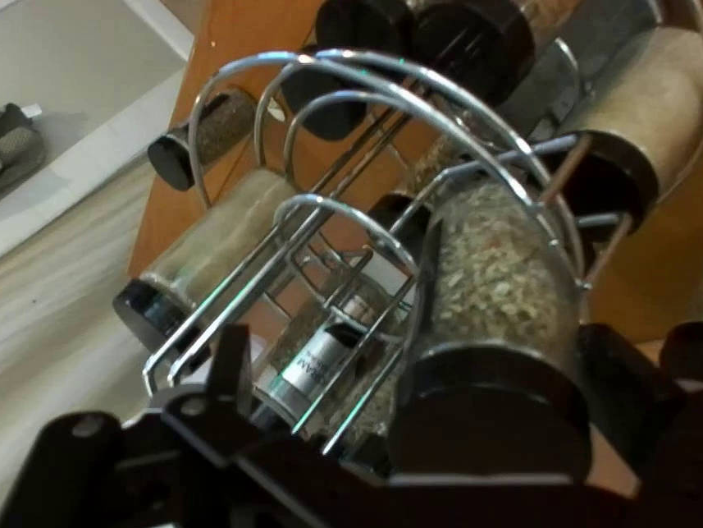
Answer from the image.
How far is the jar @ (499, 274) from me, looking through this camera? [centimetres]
Roughly 17.2 cm.
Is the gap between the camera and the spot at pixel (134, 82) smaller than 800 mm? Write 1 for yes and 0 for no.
0
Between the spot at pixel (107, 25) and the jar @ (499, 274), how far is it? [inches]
About 81.2 in apart.
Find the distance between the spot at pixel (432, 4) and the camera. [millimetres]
Looks like 231 mm.
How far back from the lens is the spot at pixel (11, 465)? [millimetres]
1399 mm.
